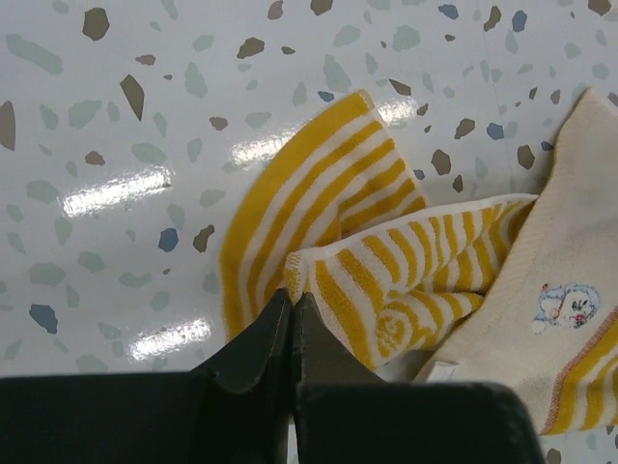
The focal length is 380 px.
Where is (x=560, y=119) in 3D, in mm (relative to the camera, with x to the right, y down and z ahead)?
(191, -90, 291)

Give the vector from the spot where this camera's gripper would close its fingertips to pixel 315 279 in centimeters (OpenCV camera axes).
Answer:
(0.8, -0.3, 3.2)

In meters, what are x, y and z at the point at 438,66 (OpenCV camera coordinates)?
(0.088, -0.120, 0.266)

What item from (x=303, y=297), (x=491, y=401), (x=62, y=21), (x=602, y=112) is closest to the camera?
(x=491, y=401)

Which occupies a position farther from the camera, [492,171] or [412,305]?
[492,171]

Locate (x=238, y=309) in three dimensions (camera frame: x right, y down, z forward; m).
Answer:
(-0.051, 0.050, 0.253)

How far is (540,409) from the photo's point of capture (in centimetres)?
27.1

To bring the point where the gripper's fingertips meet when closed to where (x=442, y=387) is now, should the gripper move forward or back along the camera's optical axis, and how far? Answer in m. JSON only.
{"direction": "back", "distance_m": 0.115}

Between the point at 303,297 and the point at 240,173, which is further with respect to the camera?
the point at 240,173

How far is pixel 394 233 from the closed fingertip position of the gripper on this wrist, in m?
0.088

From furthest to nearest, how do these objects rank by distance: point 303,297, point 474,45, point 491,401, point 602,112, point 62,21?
point 602,112, point 474,45, point 62,21, point 303,297, point 491,401

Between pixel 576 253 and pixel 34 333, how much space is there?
1.186ft

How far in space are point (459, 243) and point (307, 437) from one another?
22.4cm

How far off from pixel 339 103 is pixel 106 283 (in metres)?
0.192

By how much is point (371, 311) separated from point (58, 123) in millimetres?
215

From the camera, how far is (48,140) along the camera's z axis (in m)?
0.223

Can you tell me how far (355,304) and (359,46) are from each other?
0.174 meters

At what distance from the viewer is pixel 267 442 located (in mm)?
60

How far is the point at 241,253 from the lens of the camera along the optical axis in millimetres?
249

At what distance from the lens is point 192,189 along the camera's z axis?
0.796 ft

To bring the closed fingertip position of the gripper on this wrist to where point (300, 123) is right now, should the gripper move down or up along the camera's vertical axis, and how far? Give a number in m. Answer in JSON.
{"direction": "up", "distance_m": 0.099}

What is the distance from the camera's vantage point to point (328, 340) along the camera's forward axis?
9.2 cm

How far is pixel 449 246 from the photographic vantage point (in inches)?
9.16

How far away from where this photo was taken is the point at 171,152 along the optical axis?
238 millimetres

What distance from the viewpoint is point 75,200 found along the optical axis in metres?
0.230

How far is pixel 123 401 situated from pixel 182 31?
0.831 feet

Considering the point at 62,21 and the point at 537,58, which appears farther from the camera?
the point at 537,58
